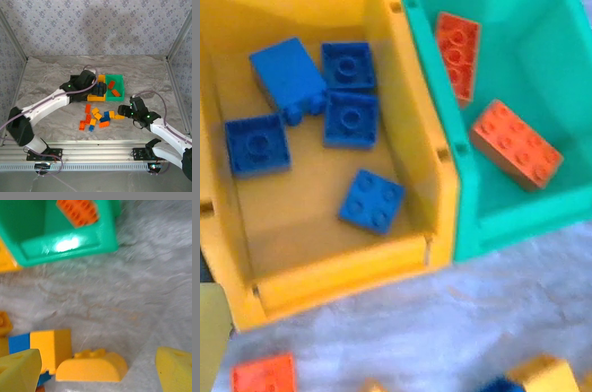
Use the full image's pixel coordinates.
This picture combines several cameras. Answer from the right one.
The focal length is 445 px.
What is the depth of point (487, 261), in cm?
30.2
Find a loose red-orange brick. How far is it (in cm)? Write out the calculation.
Position in the image: (266, 386)
Endpoints: (231, 383), (296, 383)
Size in pixels = 296 - 231 = 65 px
Real size ≈ 3.3 cm
Depth = focal length * real size / size in pixels = 445 * 3.3 / 65 = 22.6 cm
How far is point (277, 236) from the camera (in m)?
0.265
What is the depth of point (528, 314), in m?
0.300
